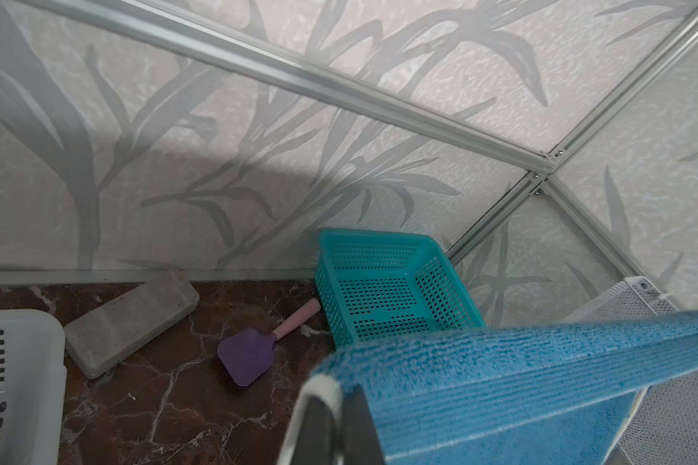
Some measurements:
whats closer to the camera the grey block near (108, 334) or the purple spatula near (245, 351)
It looks like the grey block is nearer.

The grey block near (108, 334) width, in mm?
Just about 72 mm.

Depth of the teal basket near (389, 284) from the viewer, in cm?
Estimated at 83.0 cm.

